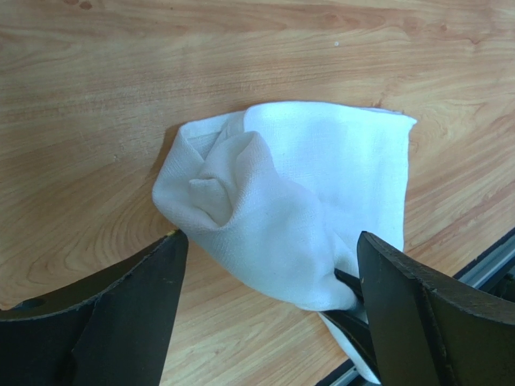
Edge to edge, the white soft cloth napkin spans 11.0 centimeters.
By my estimate, the white soft cloth napkin is 16.2 centimeters from the camera.
